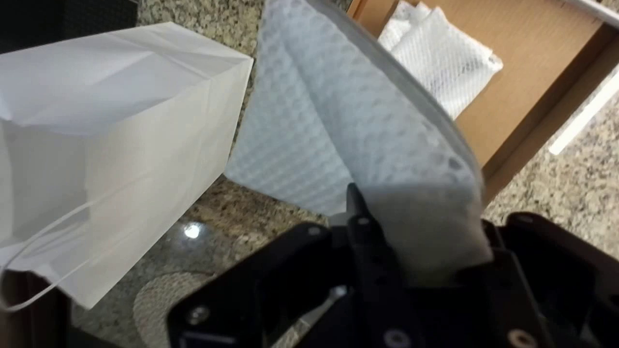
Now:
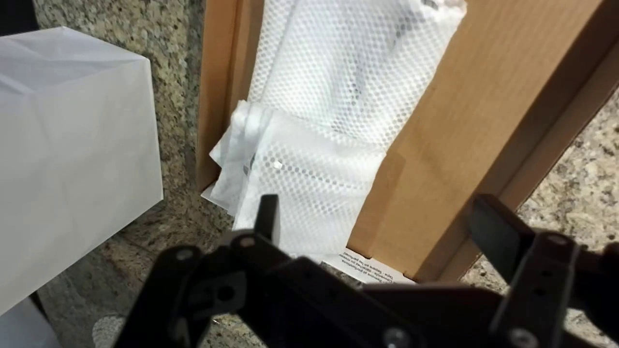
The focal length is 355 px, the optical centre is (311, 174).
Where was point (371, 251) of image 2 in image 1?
hidden
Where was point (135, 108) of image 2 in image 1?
[237, 97]
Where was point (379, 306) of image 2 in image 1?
on the gripper
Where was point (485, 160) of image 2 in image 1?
[490, 150]
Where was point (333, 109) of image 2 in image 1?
hidden
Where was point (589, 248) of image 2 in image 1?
[538, 205]
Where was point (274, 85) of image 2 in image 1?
hidden
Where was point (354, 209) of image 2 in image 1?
hidden
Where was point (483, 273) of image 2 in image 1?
hidden
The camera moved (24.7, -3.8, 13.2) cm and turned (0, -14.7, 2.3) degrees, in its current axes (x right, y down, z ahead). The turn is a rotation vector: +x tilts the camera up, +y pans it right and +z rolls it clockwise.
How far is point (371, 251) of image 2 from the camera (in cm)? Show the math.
Same point in image 1: hidden, so can't triangulate
Depth by eye ≈ 45.0 cm
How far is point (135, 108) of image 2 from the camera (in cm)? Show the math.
Same point in image 1: (237, 97)
Lens distortion: small
Without the rotation = (237, 97) rotated by (0, 14.7, -2.3) degrees = (326, 100)
Parallax in x = 326 − 135 = 191 px
Pixels from centre = 326 − 311 = 15 px
Depth = (focal length × move right − pixels from centre × move ahead) / parallax = (355 × 24.7 − 15 × 13.2) / 191 = (8768.5 − 198) / 191 = 8570.5 / 191 = 44.9 cm
